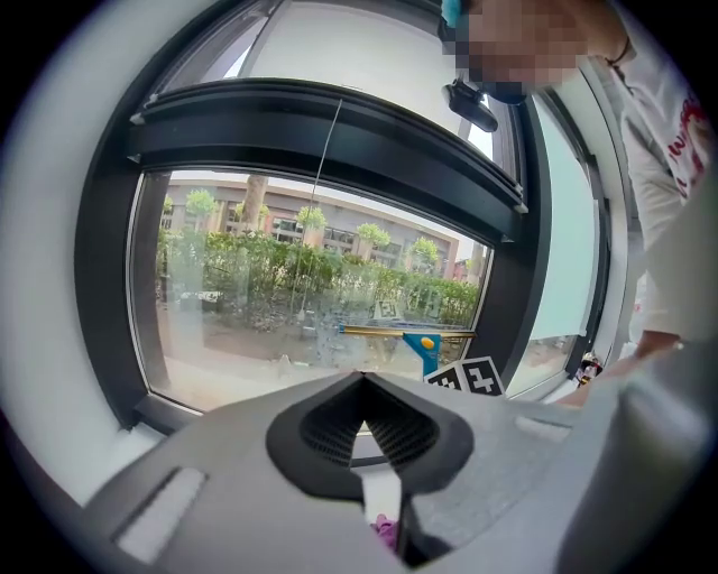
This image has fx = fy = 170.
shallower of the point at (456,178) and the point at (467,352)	the point at (456,178)
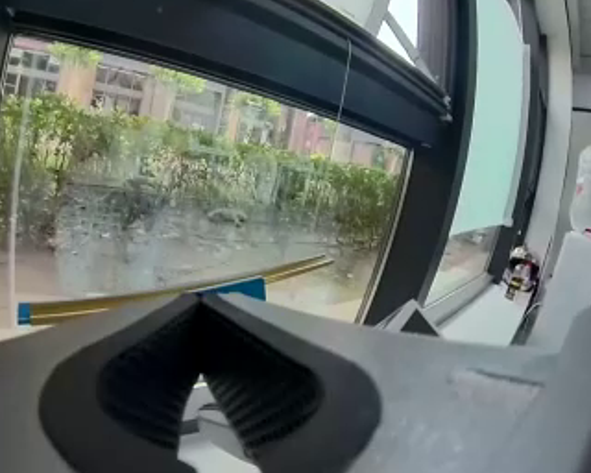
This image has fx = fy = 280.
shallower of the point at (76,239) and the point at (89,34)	the point at (89,34)
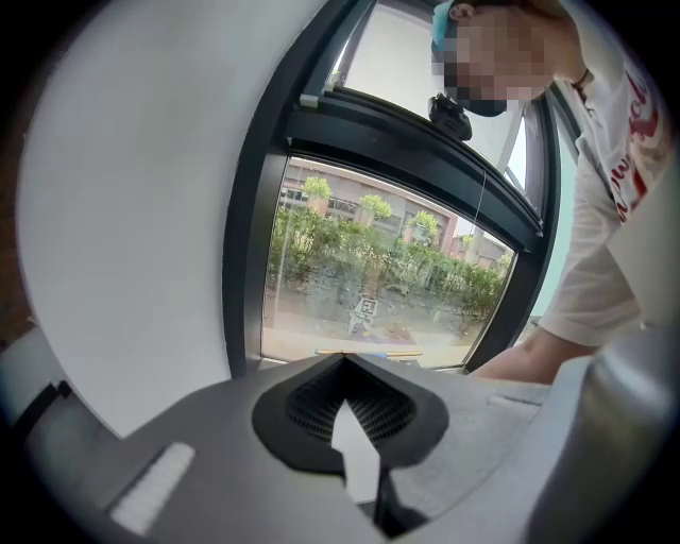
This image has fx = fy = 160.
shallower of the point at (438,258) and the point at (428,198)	the point at (428,198)
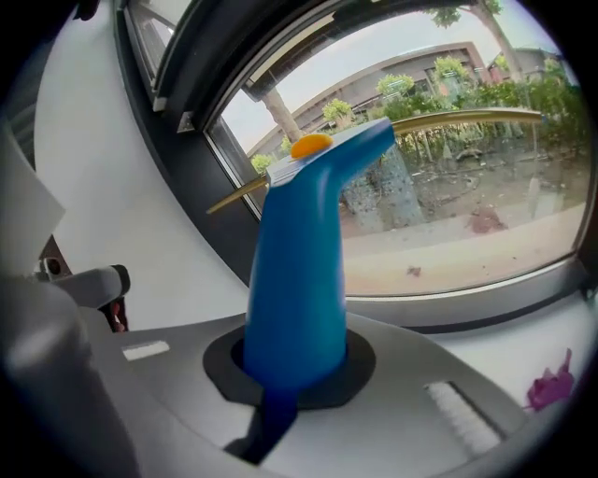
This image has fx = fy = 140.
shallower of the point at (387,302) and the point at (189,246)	the point at (189,246)
